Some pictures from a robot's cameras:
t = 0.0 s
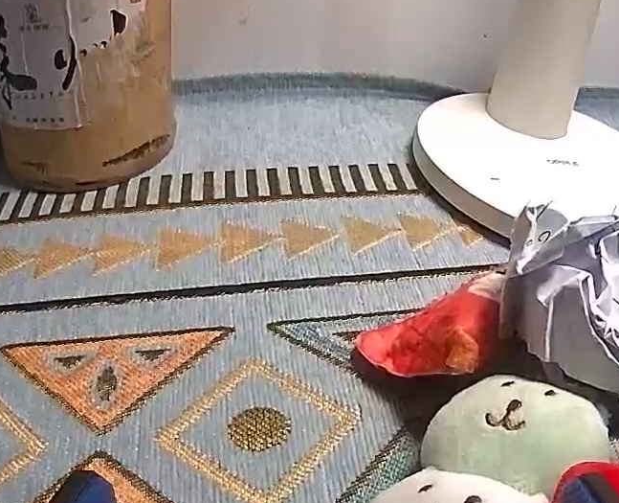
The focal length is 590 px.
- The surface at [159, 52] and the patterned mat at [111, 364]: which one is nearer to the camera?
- the patterned mat at [111, 364]
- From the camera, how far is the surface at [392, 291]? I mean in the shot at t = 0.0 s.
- 9.0 inches
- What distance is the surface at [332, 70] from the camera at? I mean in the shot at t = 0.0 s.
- 14.1 inches
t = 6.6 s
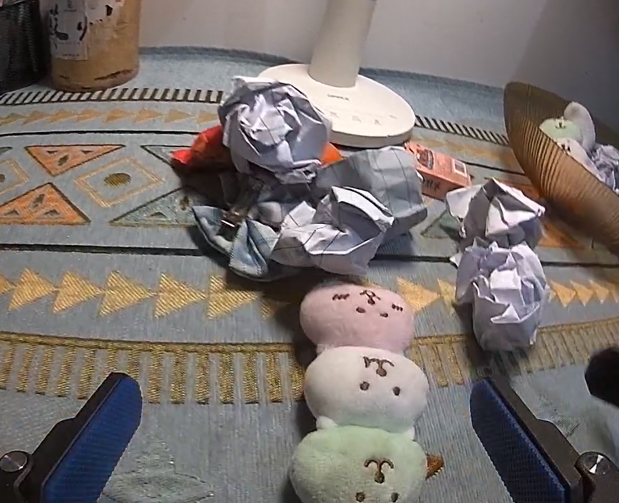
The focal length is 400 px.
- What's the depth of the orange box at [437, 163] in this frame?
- 12.0 inches
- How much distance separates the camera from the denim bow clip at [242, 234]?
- 8.5 inches
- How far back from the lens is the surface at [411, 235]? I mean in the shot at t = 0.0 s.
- 10.2 inches
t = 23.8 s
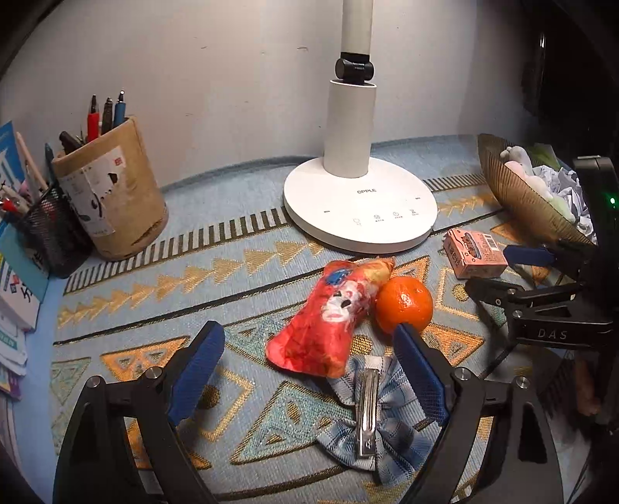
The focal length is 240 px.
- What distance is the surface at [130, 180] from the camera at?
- 6.1 inches
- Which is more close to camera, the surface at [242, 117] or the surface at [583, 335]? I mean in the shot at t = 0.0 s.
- the surface at [583, 335]
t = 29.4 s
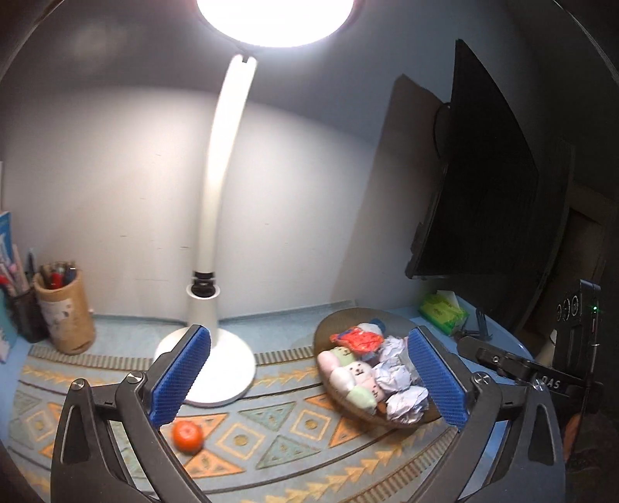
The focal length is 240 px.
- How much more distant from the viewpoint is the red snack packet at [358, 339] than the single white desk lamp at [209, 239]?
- 2.5 inches
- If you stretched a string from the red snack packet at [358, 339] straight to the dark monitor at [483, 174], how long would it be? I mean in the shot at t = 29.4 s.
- 18.1 inches
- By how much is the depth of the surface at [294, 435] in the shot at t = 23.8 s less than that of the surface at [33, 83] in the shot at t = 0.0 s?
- 5.1 inches
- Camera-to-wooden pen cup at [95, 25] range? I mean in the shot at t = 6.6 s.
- 11.1 inches
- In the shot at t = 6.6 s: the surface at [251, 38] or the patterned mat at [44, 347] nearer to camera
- the patterned mat at [44, 347]
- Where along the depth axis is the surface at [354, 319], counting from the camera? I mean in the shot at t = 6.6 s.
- 6.6 inches
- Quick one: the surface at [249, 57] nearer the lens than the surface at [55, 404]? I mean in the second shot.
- no
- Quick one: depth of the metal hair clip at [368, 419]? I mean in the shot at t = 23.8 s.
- 3.8 inches
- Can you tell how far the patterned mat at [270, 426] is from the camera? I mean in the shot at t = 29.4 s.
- 10.1 inches
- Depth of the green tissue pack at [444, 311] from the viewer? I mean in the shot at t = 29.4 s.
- 22.5 inches
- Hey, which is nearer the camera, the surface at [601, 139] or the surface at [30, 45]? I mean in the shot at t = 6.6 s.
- the surface at [30, 45]
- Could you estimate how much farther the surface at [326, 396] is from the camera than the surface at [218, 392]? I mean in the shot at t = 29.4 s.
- 2.1 inches
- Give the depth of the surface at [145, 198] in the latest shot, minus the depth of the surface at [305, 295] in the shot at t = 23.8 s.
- 4.5 inches
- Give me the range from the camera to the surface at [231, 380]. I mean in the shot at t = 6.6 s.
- 6.6 inches
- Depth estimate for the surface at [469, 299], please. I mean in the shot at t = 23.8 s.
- 6.2 inches
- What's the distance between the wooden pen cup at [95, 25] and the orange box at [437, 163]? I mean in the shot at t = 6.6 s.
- 12.6 inches
